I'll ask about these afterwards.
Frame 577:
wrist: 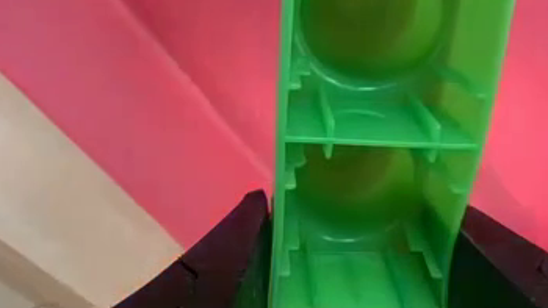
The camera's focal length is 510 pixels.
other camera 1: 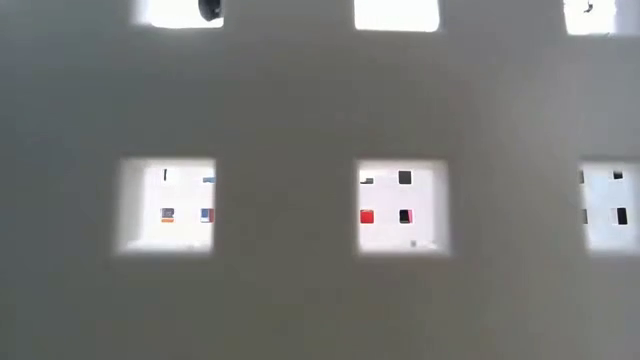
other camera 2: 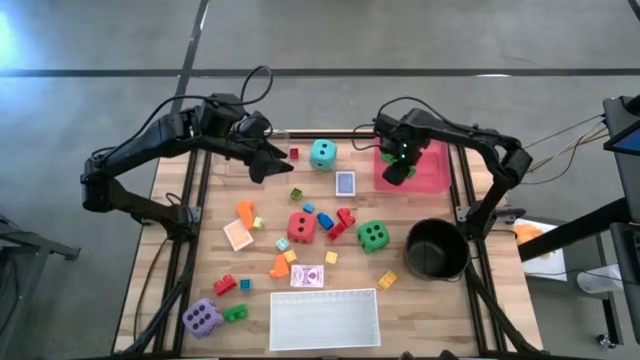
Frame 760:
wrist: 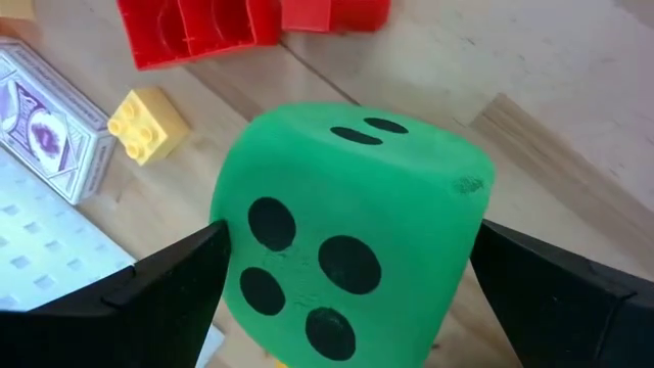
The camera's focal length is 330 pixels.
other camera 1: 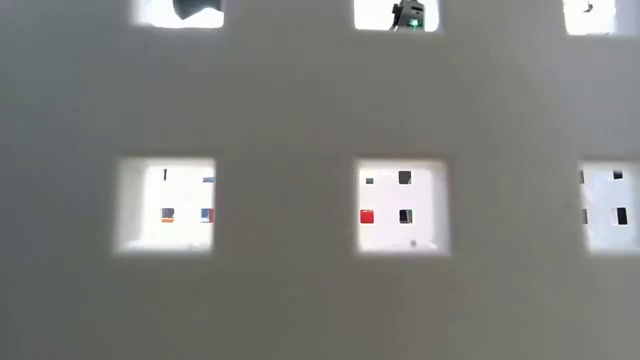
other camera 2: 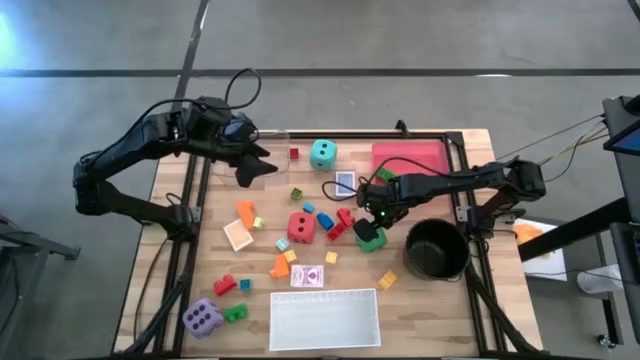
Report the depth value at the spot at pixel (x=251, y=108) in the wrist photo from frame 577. Approximately 19.3 cm.
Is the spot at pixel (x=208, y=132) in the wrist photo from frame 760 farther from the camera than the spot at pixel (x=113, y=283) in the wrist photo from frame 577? No.
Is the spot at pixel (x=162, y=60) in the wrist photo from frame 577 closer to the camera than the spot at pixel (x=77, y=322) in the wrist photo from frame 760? No.
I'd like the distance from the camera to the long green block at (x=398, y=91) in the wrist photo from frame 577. Approximately 9.4 cm.
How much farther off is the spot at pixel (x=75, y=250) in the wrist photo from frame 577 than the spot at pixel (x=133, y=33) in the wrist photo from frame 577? Approximately 4.3 cm.
